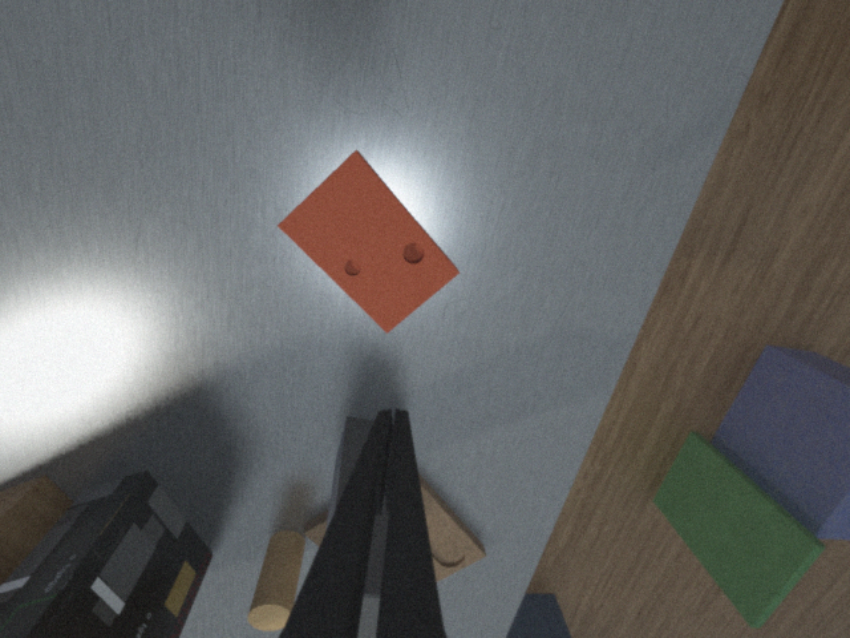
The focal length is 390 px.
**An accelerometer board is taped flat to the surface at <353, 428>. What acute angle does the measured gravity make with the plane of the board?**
0 degrees

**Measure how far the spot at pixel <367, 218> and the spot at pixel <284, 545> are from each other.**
229mm

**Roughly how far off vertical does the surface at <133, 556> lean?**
0 degrees

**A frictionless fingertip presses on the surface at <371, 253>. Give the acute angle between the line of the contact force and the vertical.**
0 degrees

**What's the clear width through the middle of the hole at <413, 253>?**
11mm

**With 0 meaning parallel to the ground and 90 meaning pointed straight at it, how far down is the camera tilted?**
66 degrees

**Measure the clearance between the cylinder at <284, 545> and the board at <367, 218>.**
174mm

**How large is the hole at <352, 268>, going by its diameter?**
8mm

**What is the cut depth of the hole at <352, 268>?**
3mm

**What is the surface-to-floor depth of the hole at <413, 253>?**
6mm

